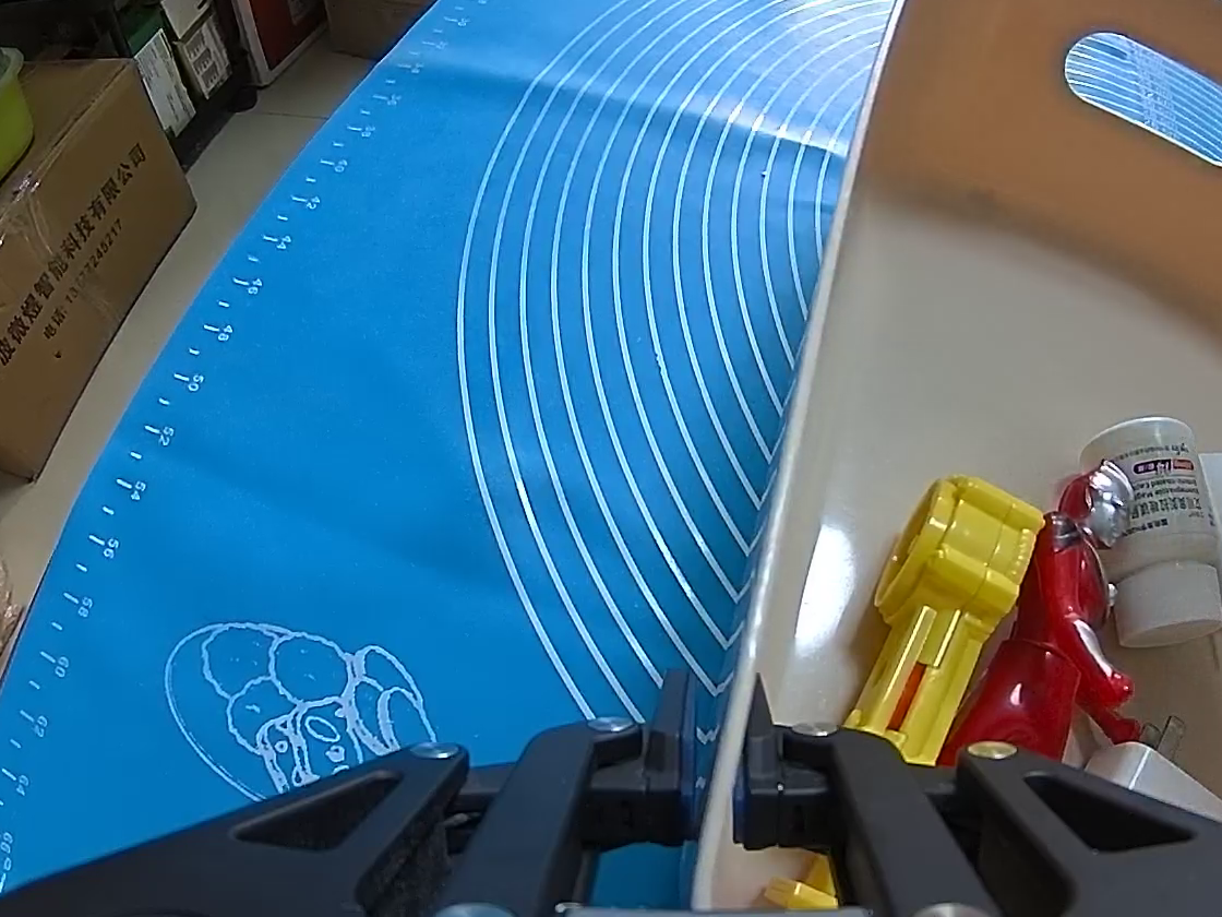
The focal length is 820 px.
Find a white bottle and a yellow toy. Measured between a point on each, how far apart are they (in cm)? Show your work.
White bottle: pixel (1159, 534), depth ≈ 19.7 cm
Yellow toy: pixel (946, 590), depth ≈ 18.3 cm
Offset across the image ≈ 6.7 cm
Depth offset = 19.7 − 18.3 = 1.4 cm
Total distance = √(offset across the image² + depth offset²) = √(6.7² + 1.4²) = 6.8 cm
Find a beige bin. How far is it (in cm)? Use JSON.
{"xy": [1206, 306], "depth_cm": 28.1}
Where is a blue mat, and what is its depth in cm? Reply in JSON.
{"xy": [367, 392], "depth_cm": 22.6}
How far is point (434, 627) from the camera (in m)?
0.201
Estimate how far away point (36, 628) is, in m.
0.180
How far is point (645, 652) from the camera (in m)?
0.206
